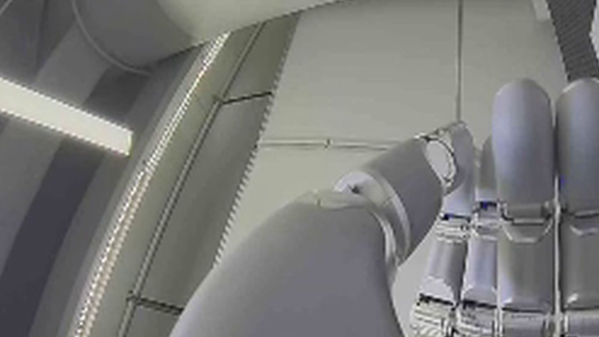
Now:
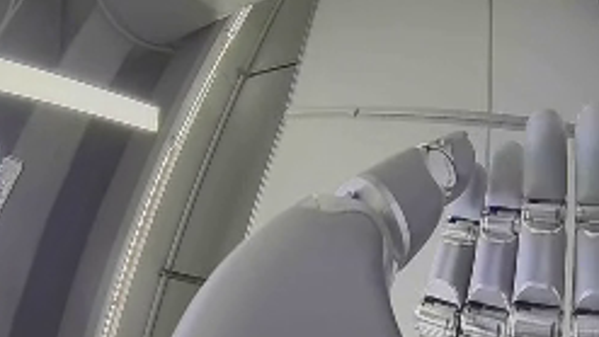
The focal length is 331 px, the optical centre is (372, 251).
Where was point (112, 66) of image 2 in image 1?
[87, 85]
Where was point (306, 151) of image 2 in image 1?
[276, 181]
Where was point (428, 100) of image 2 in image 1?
[396, 134]
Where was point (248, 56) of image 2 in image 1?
[223, 84]
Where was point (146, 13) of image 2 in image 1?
[124, 34]
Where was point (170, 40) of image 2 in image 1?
[147, 63]
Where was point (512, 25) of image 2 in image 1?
[481, 62]
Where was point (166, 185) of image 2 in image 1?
[136, 209]
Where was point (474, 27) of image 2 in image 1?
[443, 64]
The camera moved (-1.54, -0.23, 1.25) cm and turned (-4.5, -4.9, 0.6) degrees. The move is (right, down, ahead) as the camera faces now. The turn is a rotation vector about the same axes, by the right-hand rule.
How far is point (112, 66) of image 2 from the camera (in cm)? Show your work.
In image 1: (87, 85)
Lens distortion: too large to triangulate
Depth ~ 136.0 cm
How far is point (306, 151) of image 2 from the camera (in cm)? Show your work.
In image 1: (276, 181)
Lens distortion: too large to triangulate
Depth ~ 124.6 cm
